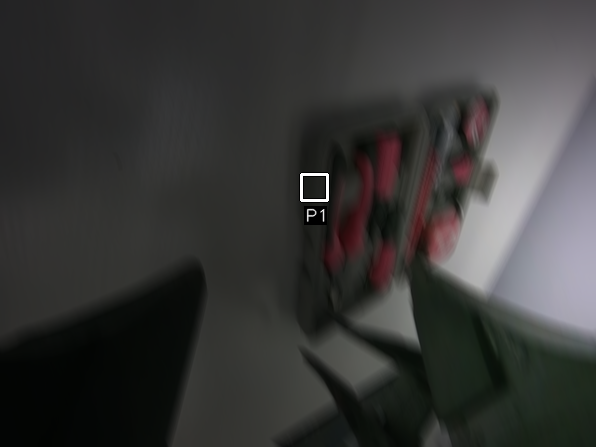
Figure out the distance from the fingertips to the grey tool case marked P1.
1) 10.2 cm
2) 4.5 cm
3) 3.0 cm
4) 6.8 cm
1)
